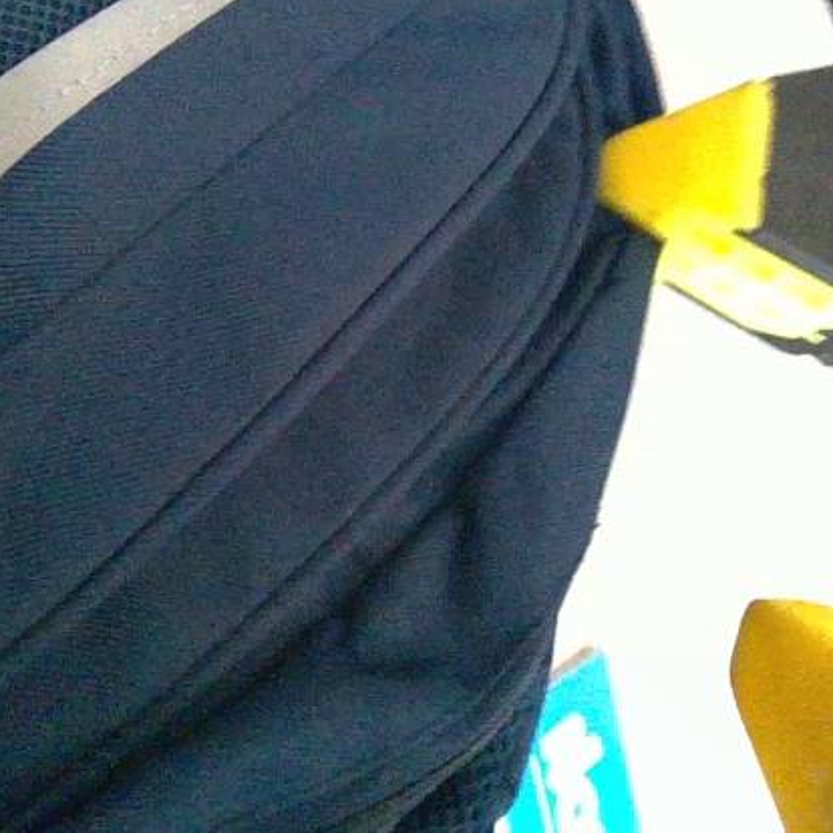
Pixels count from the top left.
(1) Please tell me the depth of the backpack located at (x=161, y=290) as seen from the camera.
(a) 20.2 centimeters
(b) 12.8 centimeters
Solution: (b)
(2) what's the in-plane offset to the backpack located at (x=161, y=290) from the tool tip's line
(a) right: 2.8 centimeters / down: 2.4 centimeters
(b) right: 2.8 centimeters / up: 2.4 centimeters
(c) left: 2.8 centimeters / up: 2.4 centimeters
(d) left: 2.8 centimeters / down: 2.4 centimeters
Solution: (c)
